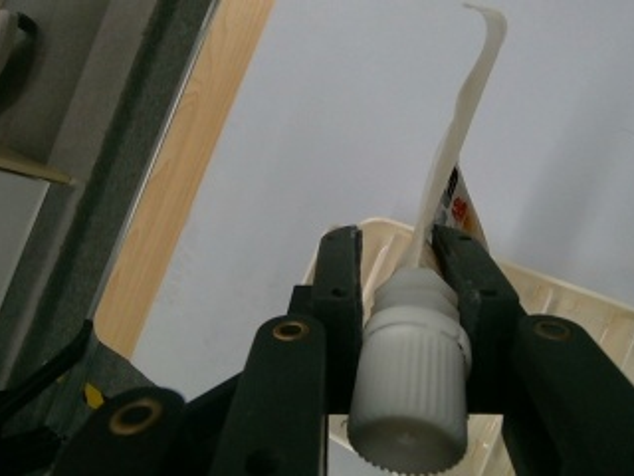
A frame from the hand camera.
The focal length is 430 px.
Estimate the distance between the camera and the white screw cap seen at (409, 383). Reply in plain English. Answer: That's 70 mm.
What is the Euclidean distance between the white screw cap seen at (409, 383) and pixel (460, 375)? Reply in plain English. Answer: About 11 mm apart.
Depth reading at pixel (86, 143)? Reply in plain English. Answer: 1441 mm or so.
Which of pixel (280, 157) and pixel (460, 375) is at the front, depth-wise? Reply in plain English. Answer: Pixel (460, 375) is in front.
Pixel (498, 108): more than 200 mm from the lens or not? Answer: Yes
